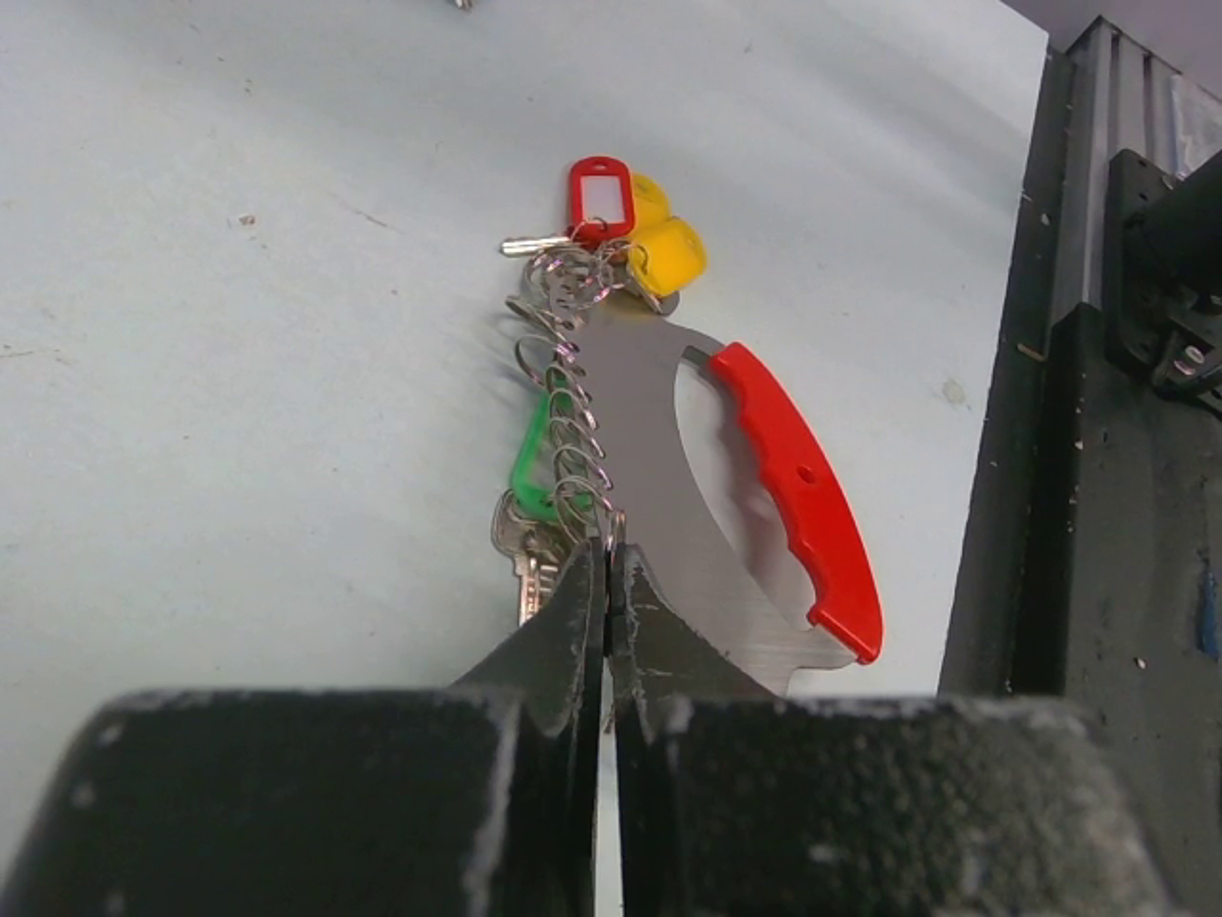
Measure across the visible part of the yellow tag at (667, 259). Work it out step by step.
Physical size ≈ 2.4 cm
Opposite edges: (651, 227), (681, 286)
Apparent size = √((681 - 651)² + (286 - 227)²) = 66 px
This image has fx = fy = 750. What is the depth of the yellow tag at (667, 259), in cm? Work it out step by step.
Depth = focal length · physical size / apparent size = 750 · 2.4 / 66 = 27.3 cm
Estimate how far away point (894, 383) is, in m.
0.287
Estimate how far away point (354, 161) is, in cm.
24.4
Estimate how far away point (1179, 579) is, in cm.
28.1
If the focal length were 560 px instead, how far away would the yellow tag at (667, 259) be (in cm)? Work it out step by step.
Depth = focal length · physical size / apparent size = 560 · 2.4 / 66 = 20.4 cm
